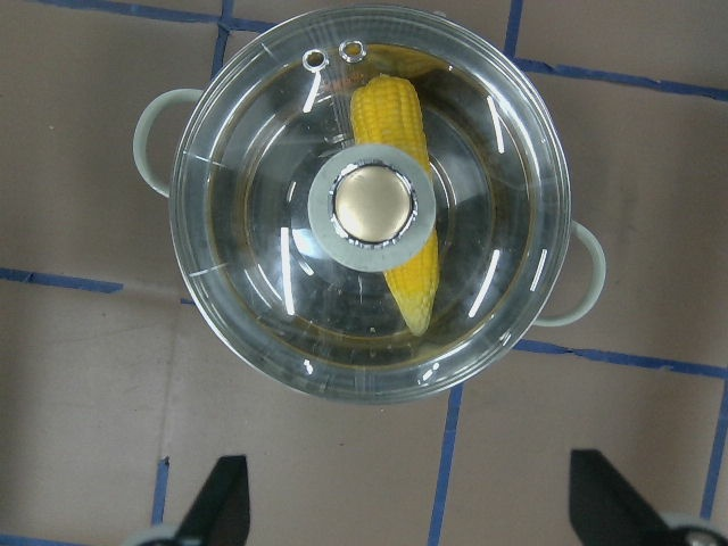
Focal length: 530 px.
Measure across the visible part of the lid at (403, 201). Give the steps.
Physical size ≈ 23.8 cm
Edge pixels: (170, 217), (568, 191)
Size in pixels = √((568 - 170)² + (217 - 191)²) = 399 px
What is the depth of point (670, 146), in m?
0.44
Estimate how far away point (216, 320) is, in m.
0.32
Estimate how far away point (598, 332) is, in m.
0.45
